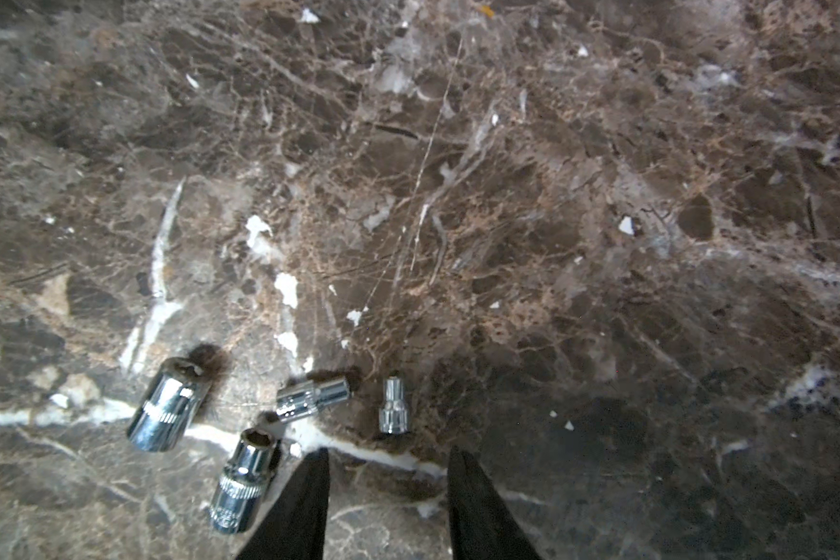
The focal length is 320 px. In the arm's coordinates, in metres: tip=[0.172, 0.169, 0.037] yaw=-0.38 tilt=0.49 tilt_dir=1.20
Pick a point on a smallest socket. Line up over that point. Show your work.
Smallest socket: pixel (392, 406)
Where the gripper would land: (386, 423)
Offset right in the picture: about 0.003 m
Offset up in the picture: about 0.006 m
Picture right, in the arm's axes = (cos(yaw), sin(yaw)) = (cos(-0.38), sin(-0.38)) = (0.929, -0.371)
Picture up, in the arm's axes = (-sin(yaw), cos(yaw)) = (0.371, 0.929)
Move = offset right * picture right + offset up * picture up = 0.003 * (0.929, -0.371) + 0.006 * (0.371, 0.929) = (0.005, 0.004) m
Goal = tip + move = (0.172, 0.169) + (0.005, 0.004) = (0.177, 0.173) m
Distance to move = sqrt(0.005^2 + 0.004^2) = 0.006 m
Already lined up (within 0.02 m)? 0.006 < 0.02, so yes
